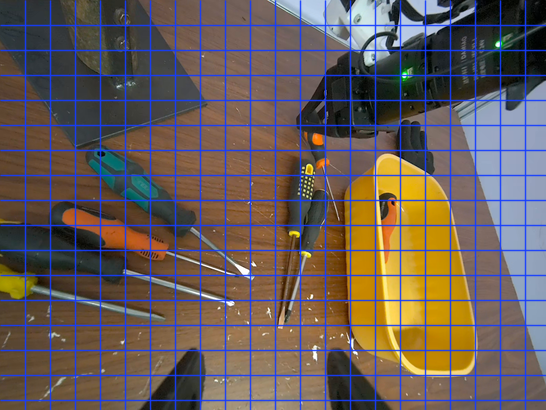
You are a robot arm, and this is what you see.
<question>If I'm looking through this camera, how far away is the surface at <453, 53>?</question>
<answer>Maybe 18.6 centimetres.</answer>
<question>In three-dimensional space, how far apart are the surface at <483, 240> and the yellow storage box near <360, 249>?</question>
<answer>It's about 45.4 centimetres.</answer>
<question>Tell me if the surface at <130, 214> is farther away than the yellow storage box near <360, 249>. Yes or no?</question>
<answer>No</answer>
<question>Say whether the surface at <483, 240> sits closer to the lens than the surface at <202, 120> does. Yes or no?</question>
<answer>No</answer>
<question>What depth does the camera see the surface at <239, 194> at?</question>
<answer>Somewhere near 26.8 centimetres.</answer>
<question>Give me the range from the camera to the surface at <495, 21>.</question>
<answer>About 17.0 centimetres.</answer>
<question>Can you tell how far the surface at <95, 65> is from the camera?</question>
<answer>Roughly 22.3 centimetres from the viewpoint.</answer>
